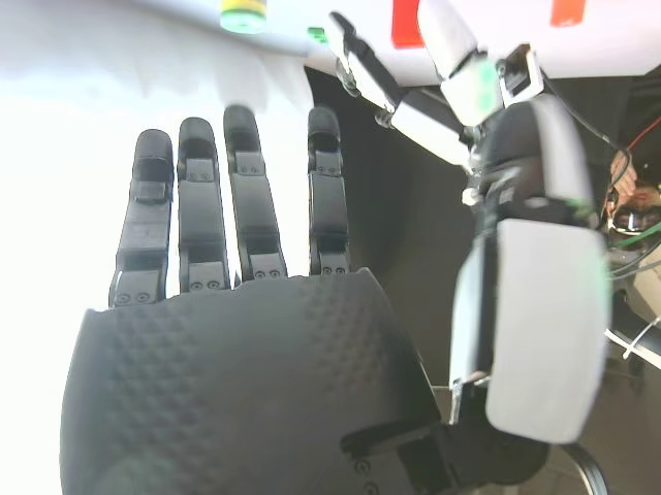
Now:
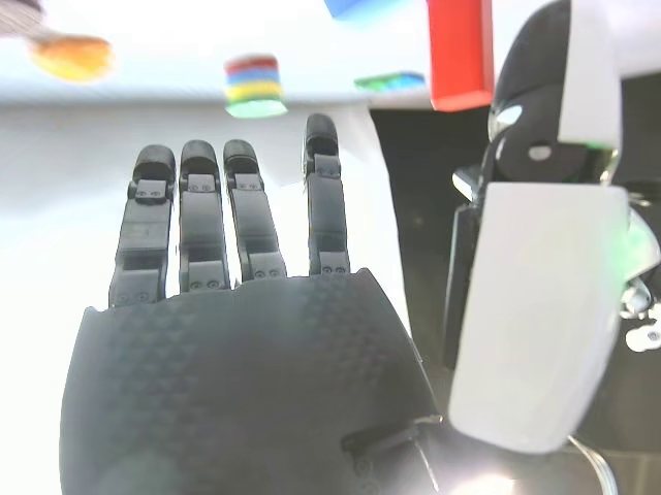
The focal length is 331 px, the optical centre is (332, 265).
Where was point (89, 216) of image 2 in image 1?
[57, 90]
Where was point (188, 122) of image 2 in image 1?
[156, 24]
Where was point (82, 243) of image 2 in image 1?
[48, 117]
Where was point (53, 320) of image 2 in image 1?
[12, 190]
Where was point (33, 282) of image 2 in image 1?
out of view
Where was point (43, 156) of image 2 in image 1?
[9, 17]
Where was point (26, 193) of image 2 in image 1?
out of view
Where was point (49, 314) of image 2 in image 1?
[8, 183]
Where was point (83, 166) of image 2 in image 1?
[52, 39]
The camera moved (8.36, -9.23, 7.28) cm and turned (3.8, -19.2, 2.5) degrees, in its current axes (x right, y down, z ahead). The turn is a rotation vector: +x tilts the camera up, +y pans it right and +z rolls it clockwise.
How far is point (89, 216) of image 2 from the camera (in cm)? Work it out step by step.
Same point in image 1: (57, 90)
Lens distortion: too large to triangulate
Depth by eye ≈ 32.6 cm
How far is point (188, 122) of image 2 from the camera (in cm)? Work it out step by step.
Same point in image 1: (156, 24)
Lens distortion: too large to triangulate
Depth by eye ≈ 38.4 cm
